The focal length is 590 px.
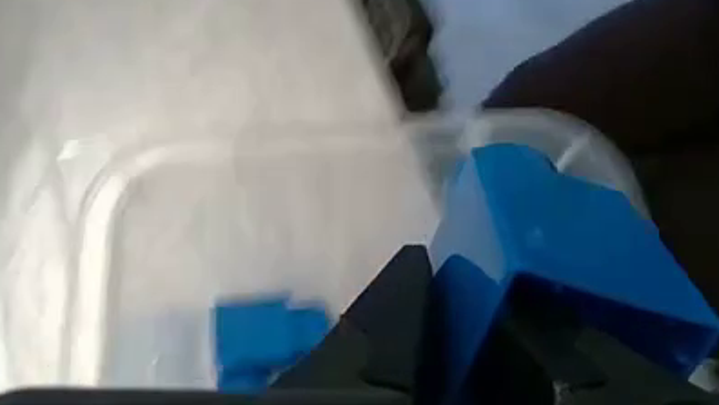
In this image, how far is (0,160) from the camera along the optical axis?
350mm

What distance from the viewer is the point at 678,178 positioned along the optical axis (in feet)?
2.185

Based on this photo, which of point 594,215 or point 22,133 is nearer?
point 594,215

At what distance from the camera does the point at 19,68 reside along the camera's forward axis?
0.379 metres

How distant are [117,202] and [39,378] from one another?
10.2cm

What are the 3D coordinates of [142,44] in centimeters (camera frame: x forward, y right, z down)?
(39.8, -14.7, -10.8)

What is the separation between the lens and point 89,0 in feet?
1.339

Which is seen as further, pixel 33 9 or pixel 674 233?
pixel 674 233

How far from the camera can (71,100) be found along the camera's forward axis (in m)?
0.373

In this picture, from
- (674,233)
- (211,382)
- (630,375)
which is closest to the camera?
(630,375)

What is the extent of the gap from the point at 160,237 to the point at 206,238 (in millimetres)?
26

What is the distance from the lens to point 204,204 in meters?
0.354

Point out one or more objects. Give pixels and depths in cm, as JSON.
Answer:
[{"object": "blue block", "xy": [560, 260], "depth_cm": 8.2}]

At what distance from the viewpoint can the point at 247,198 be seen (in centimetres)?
35.8

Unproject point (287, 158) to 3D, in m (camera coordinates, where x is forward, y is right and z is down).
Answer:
(0.373, -0.045, -0.028)

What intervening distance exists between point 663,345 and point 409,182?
0.962 ft

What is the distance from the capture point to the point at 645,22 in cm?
69.4

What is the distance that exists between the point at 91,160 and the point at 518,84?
22.22 inches
